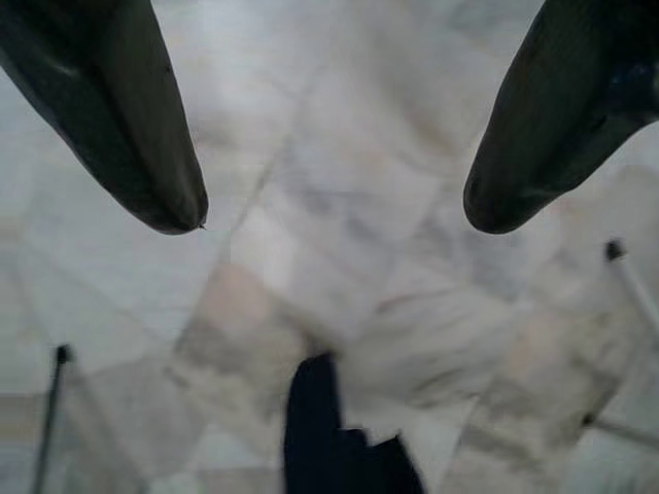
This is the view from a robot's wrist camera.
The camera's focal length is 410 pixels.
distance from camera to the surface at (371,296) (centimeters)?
Approx. 78 cm.

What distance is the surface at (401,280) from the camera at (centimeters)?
Approx. 77 cm.

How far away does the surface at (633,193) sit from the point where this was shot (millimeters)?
Approx. 746 mm.

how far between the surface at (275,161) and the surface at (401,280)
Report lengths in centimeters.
Approx. 32 cm.

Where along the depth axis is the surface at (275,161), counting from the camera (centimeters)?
Approx. 65 cm.

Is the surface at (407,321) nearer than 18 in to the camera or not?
No.

